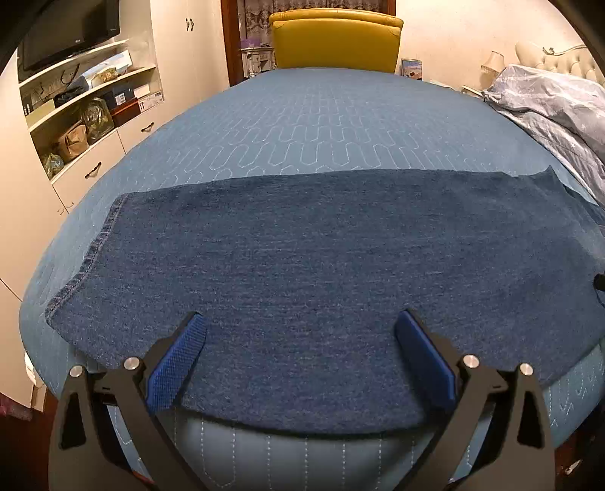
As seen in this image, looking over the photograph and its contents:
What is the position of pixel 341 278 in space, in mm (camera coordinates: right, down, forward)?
(24, 16, 133)

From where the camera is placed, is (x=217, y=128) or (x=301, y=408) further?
(x=217, y=128)

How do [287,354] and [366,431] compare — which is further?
[287,354]

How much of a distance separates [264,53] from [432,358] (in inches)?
133.94

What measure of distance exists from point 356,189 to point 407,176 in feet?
0.197

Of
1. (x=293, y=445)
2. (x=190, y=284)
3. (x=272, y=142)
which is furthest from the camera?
(x=272, y=142)

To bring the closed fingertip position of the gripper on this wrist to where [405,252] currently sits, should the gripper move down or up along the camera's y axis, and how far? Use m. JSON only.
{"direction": "up", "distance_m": 0.034}

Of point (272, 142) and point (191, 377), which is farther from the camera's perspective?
point (272, 142)

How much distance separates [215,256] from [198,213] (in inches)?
2.12

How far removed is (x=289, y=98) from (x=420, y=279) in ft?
1.633

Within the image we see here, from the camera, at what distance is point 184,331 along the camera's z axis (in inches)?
3.55

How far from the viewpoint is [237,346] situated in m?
0.109

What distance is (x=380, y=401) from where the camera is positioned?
8.7cm

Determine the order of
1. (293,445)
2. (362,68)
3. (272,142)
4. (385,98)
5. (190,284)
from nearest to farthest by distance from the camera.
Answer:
1. (293,445)
2. (190,284)
3. (272,142)
4. (385,98)
5. (362,68)

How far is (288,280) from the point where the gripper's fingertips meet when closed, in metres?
0.019

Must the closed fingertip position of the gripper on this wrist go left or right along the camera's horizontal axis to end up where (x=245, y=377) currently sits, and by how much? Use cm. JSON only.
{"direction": "left", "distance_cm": 2.6}

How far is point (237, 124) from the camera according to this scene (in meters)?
0.337

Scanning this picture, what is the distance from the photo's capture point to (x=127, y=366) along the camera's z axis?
0.199 ft

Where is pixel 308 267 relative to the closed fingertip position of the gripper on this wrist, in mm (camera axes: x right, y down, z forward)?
(5, -25, 9)

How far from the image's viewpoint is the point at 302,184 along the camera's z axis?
19.5 cm

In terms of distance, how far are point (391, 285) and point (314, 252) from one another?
51 millimetres

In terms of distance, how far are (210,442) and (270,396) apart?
41 mm

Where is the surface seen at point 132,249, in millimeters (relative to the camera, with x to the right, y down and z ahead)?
(-137, -2, 156)

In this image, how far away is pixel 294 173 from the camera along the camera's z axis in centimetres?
21.3

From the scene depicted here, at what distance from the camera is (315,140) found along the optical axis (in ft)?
0.876

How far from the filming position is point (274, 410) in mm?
88

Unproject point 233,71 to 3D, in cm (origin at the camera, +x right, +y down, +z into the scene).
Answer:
(-67.8, -183.3, 180.3)
